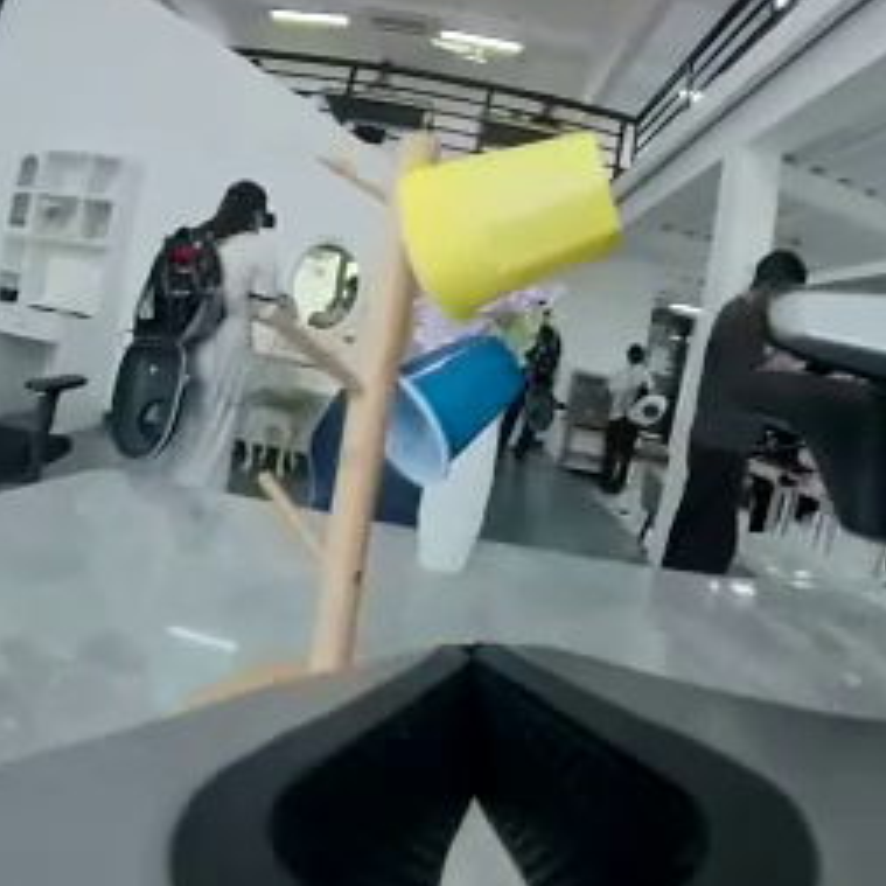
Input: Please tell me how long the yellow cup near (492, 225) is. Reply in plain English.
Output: It's about 0.077 m long.
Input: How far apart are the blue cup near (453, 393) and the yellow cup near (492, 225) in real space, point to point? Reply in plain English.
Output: It's about 0.102 m.
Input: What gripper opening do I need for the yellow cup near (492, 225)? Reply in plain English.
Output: 0.051 m
